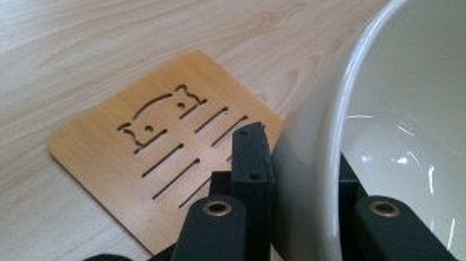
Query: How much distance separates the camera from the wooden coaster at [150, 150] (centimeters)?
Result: 22.5 centimeters
